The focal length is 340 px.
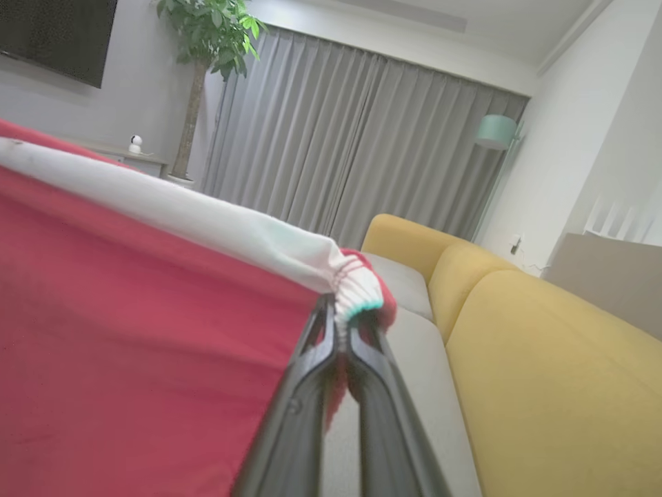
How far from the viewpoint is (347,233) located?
3.809 metres

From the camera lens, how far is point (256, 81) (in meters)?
3.837

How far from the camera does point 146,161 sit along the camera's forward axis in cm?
274.0

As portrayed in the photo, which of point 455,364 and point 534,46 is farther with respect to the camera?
point 534,46

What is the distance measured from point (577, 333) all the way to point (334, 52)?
3.734m

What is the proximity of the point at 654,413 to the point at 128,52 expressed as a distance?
11.185 feet

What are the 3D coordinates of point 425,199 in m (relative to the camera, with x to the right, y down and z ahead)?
(0.993, -0.510, 3.608)

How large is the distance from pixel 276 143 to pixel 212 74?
90.1 cm

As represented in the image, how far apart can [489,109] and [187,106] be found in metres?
2.965

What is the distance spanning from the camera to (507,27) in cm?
287.2

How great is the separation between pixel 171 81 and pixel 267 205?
145.1 centimetres

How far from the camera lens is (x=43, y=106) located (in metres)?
2.191

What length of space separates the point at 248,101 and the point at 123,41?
1.439m

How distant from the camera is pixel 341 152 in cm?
372.7

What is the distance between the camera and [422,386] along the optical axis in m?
0.821

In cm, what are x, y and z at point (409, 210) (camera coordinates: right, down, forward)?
(83.7, -40.7, 365.4)

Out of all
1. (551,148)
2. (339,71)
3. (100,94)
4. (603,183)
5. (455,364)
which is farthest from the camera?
(339,71)

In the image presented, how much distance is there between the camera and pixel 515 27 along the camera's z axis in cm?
280.9

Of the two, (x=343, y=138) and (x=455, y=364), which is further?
(x=343, y=138)

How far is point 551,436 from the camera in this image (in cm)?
50.9

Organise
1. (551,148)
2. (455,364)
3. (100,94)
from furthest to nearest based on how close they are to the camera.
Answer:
1. (100,94)
2. (551,148)
3. (455,364)

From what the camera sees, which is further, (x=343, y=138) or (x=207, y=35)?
(x=343, y=138)

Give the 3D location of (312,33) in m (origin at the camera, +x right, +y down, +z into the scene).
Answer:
(-0.192, -2.191, 3.618)
